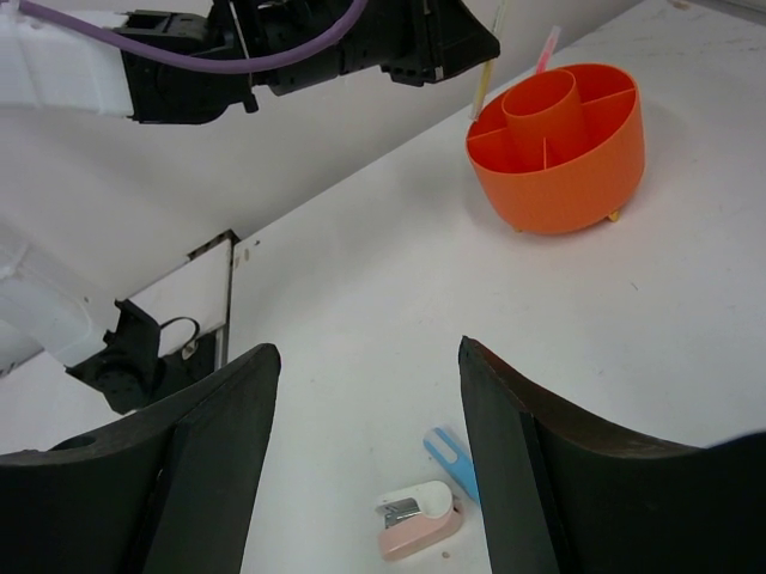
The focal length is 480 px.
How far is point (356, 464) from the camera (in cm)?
40.7
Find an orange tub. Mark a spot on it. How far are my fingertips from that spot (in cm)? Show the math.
Where the fingertips would meet: pixel (368, 351), depth ~ 14.9 cm
Orange tub: pixel (557, 144), depth ~ 39.2 cm
Ahead = object depth - fingertip depth = 39.2 - 14.9 = 24.3 cm
Right of the fingertips ~ 14.8 cm
Down from the fingertips ~ -14.1 cm
Total distance = sqrt(ahead**2 + right**2 + down**2) = sqrt(24.3**2 + 14.8**2 + (-14.1)**2) = 31.8 cm
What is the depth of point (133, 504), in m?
0.064
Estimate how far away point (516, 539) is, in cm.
8.7
